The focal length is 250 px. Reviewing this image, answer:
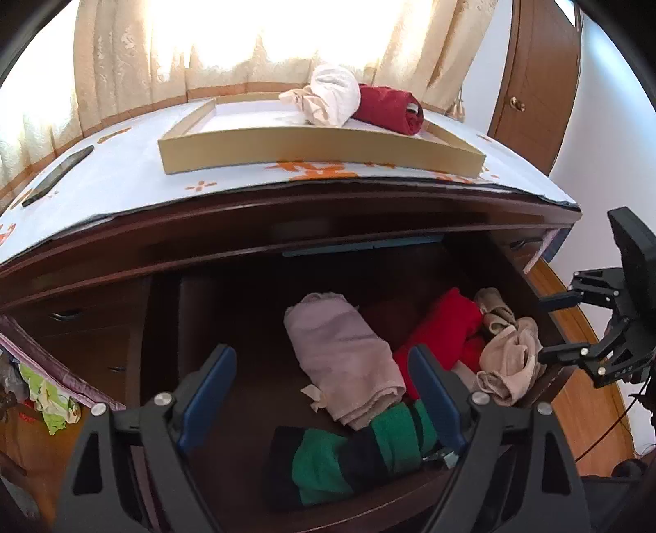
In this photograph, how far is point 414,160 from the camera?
0.192m

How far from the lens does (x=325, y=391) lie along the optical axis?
20.2 cm

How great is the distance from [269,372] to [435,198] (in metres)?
0.214

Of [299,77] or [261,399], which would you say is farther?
[299,77]

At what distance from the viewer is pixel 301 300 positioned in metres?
0.282

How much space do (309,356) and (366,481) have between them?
121mm

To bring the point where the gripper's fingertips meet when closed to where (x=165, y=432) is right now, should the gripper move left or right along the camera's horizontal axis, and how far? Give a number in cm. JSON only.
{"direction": "left", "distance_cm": 4.5}

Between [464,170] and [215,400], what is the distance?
0.274 metres

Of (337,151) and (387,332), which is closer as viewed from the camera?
(337,151)

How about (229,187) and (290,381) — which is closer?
(229,187)

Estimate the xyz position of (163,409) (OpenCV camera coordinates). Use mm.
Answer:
(-51, 42, 61)

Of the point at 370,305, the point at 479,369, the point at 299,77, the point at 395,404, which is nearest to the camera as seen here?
the point at 395,404

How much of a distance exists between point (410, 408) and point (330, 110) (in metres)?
0.279

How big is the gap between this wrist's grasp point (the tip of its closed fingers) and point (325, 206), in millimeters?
90

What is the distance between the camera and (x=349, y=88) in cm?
23.4

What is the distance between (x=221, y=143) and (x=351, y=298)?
0.698ft

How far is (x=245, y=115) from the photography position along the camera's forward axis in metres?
0.295

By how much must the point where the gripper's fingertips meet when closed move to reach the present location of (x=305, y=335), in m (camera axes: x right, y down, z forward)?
(-0.014, 0.017, 0.099)

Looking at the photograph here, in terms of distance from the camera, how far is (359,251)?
0.348 metres

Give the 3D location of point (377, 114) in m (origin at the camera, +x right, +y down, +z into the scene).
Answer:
(0.077, -0.226, 0.281)

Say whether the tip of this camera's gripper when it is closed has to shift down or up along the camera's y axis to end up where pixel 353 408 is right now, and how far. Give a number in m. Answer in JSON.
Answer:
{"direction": "down", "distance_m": 0.068}

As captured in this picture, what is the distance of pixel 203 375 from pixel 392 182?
0.571 feet

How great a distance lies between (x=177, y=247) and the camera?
154 mm

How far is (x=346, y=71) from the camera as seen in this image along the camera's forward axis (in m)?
0.241

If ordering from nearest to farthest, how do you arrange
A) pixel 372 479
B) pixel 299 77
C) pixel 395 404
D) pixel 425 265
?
1. pixel 372 479
2. pixel 395 404
3. pixel 425 265
4. pixel 299 77

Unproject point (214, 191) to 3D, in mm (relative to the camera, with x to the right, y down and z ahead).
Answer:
(-64, -54, 135)

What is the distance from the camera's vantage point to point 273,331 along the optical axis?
25.1 cm
